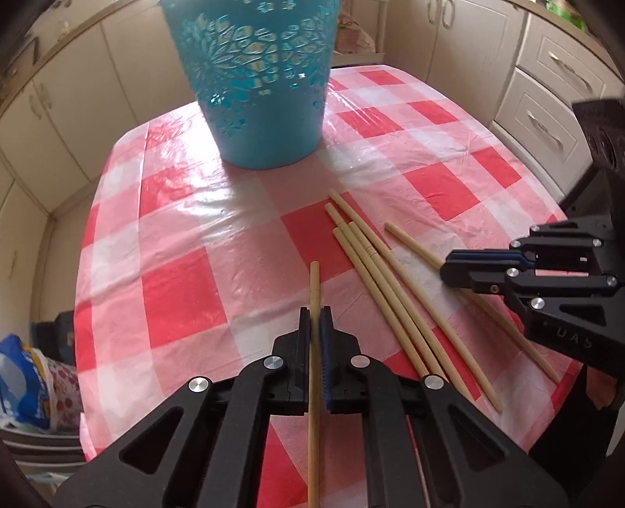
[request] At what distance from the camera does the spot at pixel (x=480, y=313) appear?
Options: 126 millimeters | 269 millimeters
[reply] 126 millimeters
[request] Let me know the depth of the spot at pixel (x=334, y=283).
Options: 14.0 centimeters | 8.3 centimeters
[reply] 14.0 centimeters
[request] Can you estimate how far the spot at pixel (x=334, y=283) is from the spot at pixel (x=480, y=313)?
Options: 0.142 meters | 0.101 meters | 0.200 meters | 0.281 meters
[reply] 0.101 meters
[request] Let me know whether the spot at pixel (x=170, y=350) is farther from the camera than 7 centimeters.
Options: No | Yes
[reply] Yes
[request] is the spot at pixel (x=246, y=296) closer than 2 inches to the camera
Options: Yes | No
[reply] No
